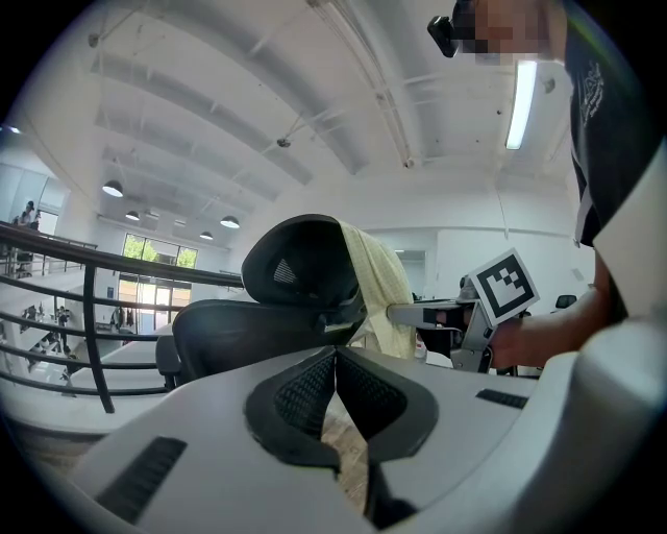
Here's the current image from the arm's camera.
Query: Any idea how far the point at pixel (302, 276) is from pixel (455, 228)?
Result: Approx. 2.83m
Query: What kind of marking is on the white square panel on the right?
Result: It has a black and white blocky marker pattern, like a fiducial tag.
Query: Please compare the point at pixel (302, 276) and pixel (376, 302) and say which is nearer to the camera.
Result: Pixel (376, 302)
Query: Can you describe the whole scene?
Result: A black office chair with a pale yellow cloth draped over it stands near a dark railing in a bright white room. On the right, a person in a dark shirt is holding a device with a black and white marker on it. Beyond the railing, a lower area and windows can be seen.
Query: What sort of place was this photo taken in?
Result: It was taken indoors, on an upper level of a large white room with a railing overlooking a lower area.
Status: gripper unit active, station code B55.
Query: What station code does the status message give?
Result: The station code is B55.
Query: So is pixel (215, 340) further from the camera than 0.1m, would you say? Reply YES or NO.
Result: YES
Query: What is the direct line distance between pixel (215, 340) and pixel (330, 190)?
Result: Approx. 3.74m
